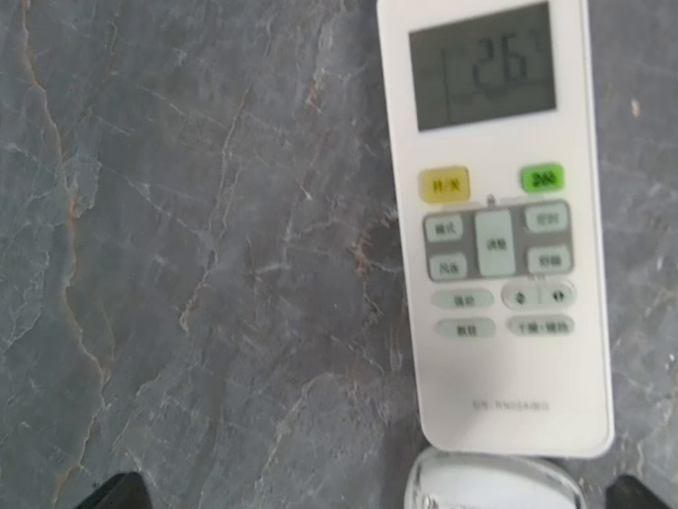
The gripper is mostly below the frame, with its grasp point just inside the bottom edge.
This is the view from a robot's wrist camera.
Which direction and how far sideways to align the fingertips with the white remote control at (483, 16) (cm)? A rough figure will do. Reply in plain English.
About 3 centimetres right.
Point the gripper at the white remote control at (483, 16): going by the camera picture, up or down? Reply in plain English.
Direction: up.
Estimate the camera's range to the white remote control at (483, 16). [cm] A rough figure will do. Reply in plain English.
12 centimetres or so.
